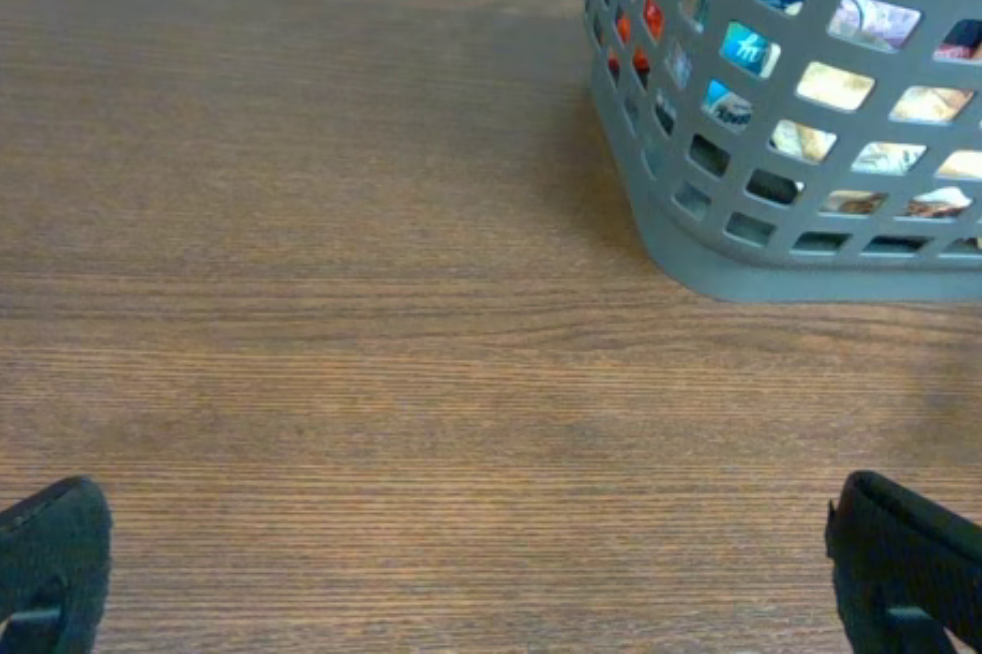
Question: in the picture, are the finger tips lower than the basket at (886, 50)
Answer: yes

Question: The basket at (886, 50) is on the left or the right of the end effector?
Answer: right

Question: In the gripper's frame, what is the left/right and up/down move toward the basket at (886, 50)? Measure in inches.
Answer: right: 4.5, up: 1.6

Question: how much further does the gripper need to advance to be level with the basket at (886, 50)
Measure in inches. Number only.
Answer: 5.4

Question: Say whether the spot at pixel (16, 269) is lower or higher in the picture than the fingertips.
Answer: higher

